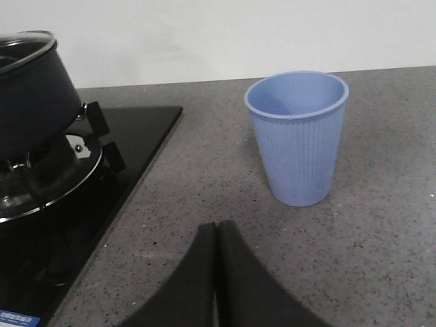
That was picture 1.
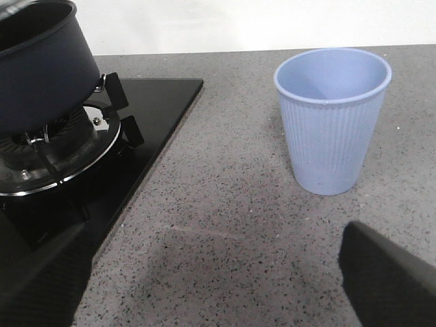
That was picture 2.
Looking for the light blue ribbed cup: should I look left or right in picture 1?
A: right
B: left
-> A
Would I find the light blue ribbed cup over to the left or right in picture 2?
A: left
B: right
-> B
